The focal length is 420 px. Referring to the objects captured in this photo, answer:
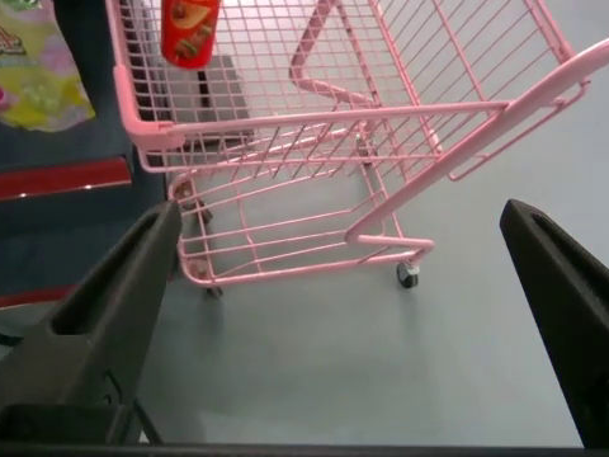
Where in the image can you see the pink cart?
(411,114)

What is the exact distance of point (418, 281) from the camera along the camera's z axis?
1131 mm

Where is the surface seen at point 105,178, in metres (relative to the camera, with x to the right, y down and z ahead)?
(-0.286, -0.072, 0.605)

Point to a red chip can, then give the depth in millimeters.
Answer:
(190, 29), 491 millimeters

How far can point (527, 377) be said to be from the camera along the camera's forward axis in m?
1.093

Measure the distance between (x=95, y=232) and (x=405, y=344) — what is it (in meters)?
0.794

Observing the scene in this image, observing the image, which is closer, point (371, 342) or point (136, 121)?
point (136, 121)

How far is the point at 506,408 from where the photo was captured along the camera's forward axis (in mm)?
1063

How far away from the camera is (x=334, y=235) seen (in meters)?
1.113

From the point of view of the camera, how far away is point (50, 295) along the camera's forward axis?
92.2cm

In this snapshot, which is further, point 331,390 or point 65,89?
point 331,390

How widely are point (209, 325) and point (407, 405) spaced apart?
0.525 metres

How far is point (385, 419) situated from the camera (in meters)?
1.010

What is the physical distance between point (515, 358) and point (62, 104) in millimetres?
1158

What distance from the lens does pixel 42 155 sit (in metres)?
0.576

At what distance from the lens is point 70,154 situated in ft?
1.913

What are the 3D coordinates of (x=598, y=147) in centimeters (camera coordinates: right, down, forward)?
(99.4, -27.2, 140.0)

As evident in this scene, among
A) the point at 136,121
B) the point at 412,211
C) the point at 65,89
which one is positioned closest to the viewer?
the point at 136,121

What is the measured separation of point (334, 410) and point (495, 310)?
0.518 metres
